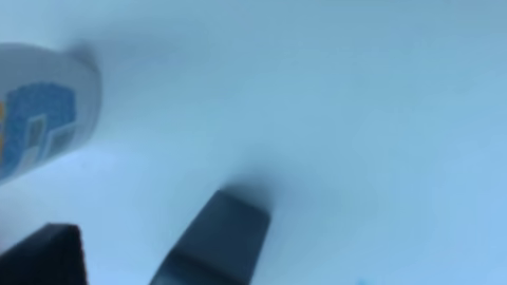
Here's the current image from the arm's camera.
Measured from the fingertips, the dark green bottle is 13.6 cm away.
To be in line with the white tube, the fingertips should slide 12.0 cm to the left.
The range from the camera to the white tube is 25.8 cm.
